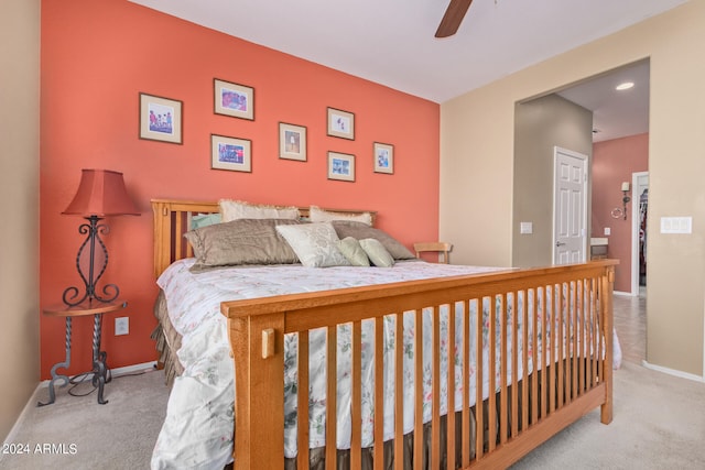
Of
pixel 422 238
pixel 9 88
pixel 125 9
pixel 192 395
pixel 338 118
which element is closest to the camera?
pixel 192 395

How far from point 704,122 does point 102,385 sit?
4080mm

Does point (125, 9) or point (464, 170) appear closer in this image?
point (125, 9)

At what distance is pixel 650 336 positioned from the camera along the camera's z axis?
2529 mm

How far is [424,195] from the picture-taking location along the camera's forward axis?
409 cm

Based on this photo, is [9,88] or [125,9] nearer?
[9,88]

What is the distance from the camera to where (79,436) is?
1631mm

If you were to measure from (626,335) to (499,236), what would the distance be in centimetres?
145

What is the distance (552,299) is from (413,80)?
2849 mm

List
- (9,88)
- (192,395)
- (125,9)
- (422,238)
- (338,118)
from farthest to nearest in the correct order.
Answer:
(422,238) → (338,118) → (125,9) → (9,88) → (192,395)

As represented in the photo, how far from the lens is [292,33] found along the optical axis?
2.77 meters

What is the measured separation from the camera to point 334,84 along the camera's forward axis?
3.36 meters

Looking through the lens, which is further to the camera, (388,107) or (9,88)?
(388,107)

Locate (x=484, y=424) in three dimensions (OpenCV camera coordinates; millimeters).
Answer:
(489, 705, 1291)

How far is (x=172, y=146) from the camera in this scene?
256 centimetres

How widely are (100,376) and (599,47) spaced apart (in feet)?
13.9

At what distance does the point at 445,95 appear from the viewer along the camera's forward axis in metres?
4.00

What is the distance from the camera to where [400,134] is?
3.87 meters

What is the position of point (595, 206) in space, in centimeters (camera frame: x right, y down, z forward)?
(408, -48, 584)

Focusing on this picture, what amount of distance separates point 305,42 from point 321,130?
2.41 ft

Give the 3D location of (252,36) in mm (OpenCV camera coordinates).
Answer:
(-809, -1610, 2818)

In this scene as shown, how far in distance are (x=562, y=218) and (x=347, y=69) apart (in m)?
2.97

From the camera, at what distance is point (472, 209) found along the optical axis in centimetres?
388
